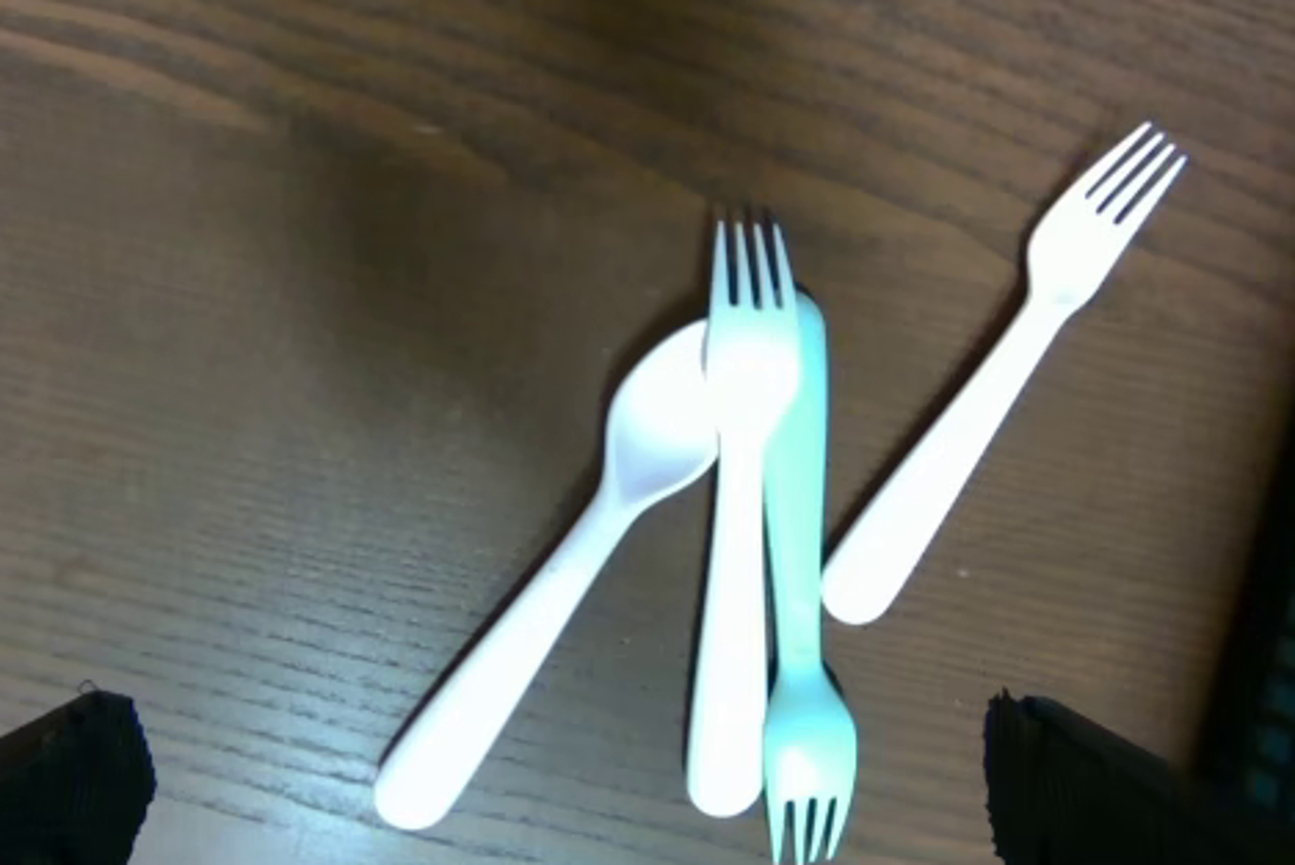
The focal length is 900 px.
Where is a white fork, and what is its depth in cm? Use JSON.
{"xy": [1086, 230], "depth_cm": 25.3}
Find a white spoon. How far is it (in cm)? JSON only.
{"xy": [664, 424], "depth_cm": 23.8}
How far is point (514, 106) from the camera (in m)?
0.240
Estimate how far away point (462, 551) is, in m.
0.241
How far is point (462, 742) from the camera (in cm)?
23.7
